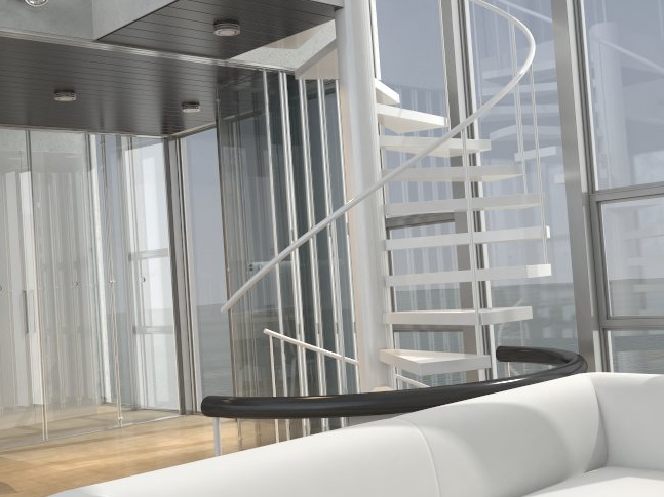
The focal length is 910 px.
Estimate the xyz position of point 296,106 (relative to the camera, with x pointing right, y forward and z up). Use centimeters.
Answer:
(-25, 651, 102)

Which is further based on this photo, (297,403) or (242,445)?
(242,445)

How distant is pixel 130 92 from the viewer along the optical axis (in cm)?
686

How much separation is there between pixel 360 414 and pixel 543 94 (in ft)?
9.12

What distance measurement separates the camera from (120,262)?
8.45 m

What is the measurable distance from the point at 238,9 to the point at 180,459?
10.7 ft

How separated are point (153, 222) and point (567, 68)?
4598 millimetres

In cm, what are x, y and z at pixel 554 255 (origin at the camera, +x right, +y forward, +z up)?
(142, 572, -5)

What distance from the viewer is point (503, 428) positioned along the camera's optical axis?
10.7 feet

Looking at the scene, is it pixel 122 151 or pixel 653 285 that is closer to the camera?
pixel 653 285

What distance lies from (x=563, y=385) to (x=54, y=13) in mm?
3525

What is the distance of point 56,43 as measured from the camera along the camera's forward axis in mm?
5367

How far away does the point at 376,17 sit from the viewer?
6867 millimetres

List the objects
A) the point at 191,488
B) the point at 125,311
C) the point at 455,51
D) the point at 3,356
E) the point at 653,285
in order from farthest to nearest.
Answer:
the point at 125,311 → the point at 3,356 → the point at 455,51 → the point at 653,285 → the point at 191,488

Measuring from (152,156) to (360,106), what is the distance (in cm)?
423

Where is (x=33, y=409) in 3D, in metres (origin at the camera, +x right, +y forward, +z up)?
(-2.52, 7.87, -1.36)

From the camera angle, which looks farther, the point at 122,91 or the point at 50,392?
the point at 50,392

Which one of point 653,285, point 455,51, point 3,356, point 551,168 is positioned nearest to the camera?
point 653,285

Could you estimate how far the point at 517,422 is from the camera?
131 inches

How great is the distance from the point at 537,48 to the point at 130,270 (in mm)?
4453

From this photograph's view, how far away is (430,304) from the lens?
6539mm

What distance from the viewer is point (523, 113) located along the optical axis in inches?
231

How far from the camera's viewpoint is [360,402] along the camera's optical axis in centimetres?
391
